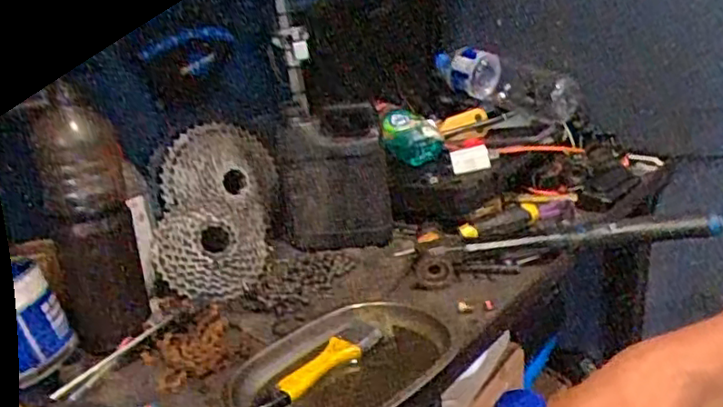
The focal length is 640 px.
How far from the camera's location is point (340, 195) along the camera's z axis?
0.83 meters

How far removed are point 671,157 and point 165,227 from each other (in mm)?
746

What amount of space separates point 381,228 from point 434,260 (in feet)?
0.49

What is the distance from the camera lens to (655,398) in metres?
0.28

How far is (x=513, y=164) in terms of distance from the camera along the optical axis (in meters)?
0.87

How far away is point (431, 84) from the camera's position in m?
1.13

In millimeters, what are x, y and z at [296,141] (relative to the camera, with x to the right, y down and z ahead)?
(-81, -78, 796)

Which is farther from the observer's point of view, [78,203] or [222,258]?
[222,258]

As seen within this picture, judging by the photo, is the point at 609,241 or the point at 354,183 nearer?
the point at 609,241

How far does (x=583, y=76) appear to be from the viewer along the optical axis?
96.0cm

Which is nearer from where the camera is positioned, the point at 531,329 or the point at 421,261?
the point at 421,261

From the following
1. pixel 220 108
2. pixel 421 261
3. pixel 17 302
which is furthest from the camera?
pixel 220 108

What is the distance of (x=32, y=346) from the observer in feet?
1.83

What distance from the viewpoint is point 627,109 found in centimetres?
99.5

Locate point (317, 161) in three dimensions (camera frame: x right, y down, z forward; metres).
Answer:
(-0.054, -0.052, 0.789)

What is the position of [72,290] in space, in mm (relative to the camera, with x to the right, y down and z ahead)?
(-280, 84, 618)

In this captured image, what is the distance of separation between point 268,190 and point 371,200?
0.439 ft

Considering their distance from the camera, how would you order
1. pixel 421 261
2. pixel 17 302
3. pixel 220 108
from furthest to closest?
1. pixel 220 108
2. pixel 421 261
3. pixel 17 302

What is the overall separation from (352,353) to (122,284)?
0.787ft

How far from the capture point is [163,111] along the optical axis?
760 millimetres

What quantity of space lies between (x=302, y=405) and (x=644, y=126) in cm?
74.0

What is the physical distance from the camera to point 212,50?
2.434ft

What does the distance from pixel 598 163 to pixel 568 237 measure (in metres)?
0.28
